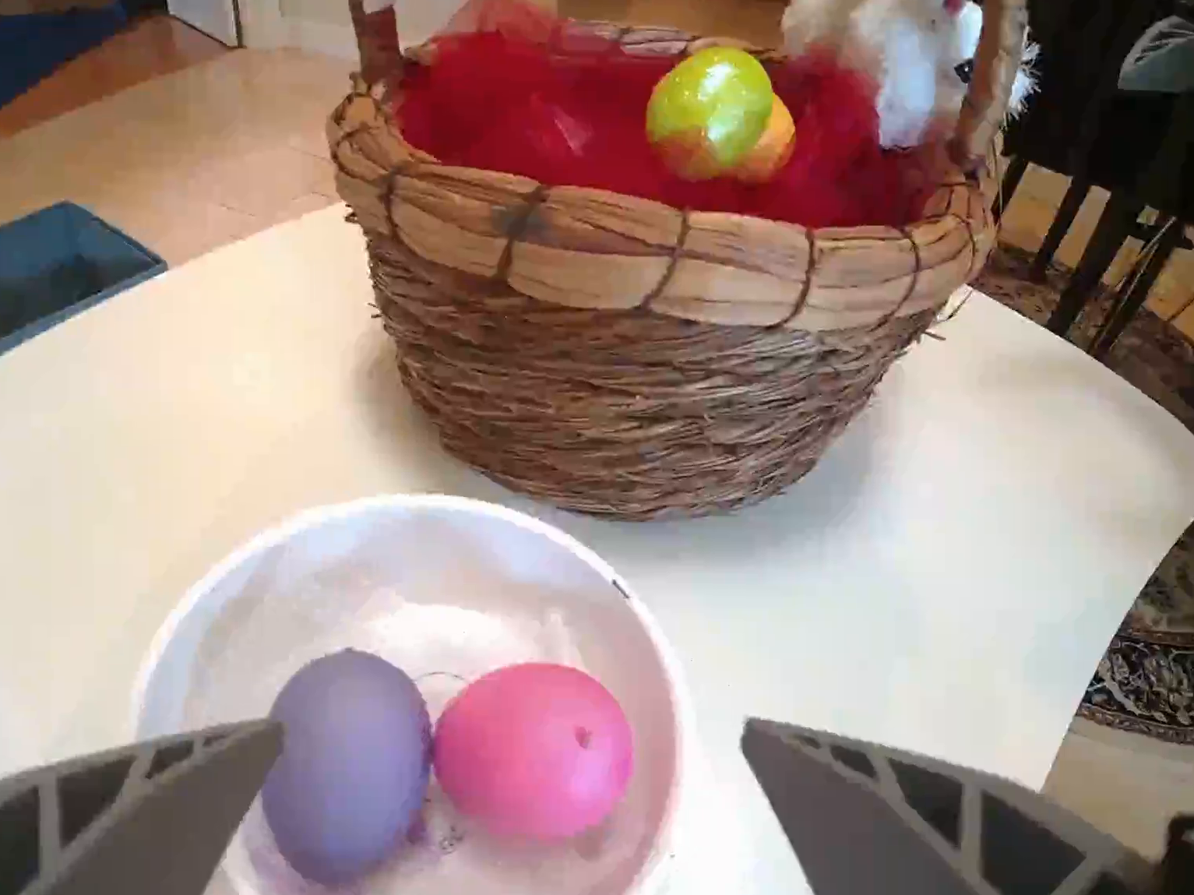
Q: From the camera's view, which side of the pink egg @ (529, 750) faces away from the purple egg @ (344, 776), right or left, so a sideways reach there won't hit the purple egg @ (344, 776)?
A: right
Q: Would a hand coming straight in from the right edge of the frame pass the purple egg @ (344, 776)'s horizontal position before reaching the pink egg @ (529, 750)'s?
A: no
